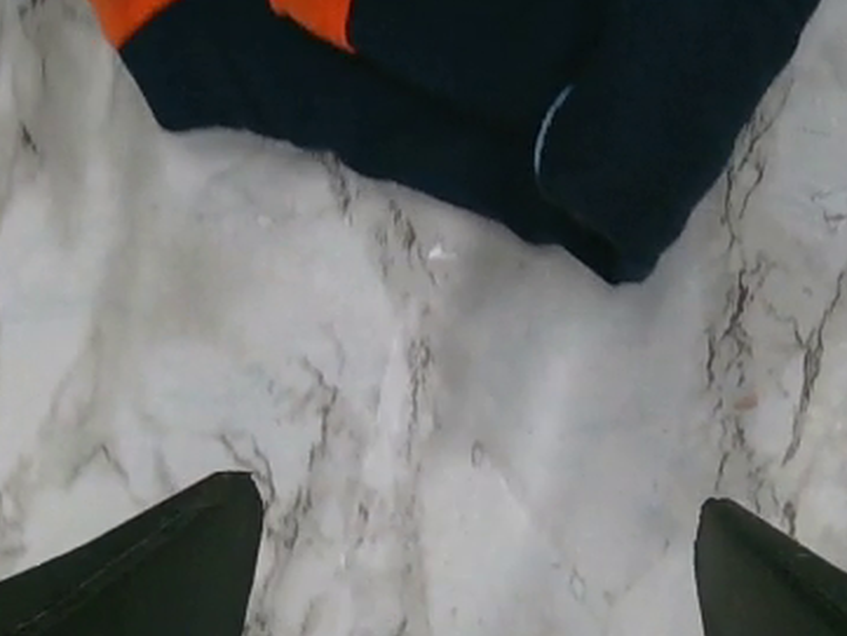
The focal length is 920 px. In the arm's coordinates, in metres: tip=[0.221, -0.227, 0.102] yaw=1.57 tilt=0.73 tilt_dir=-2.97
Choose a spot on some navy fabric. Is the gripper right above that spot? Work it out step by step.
Navy fabric: at (486, 8)
Going straight down, the gripper lands at: (524, 428)
Error right in the image ~ -0.005 m
Error up in the image ~ 0.097 m
Image right, in the arm's axes = (cos(yaw), sin(yaw)) = (cos(1.57), sin(1.57)) = (0.001, 1.000)
Image up, in the arm's axes = (-sin(yaw), cos(yaw)) = (-1.000, 0.001)
Move = error right * image right + error up * image up = -0.005 * (0.001, 1.000) + 0.097 * (-1.000, 0.001) = (-0.097, -0.005) m
New position = tip + move = (0.221, -0.227) + (-0.097, -0.005) = (0.124, -0.232) m
Distance to move = sqrt((-0.097)**2 + (-0.005)**2) = 0.097 m
Lined up (within 0.02 m)? 0.097 >= 0.02, so no
